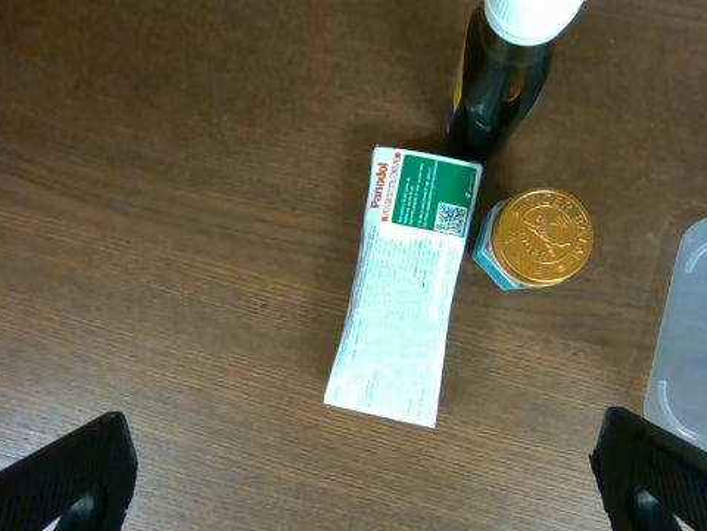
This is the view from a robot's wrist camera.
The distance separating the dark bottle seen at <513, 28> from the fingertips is 0.130 metres.
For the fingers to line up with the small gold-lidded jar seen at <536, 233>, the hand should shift 0.068 metres right.
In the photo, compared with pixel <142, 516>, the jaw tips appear higher.
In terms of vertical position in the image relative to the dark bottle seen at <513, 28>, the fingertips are further down.
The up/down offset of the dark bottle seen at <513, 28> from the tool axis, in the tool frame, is 0.074 metres up.
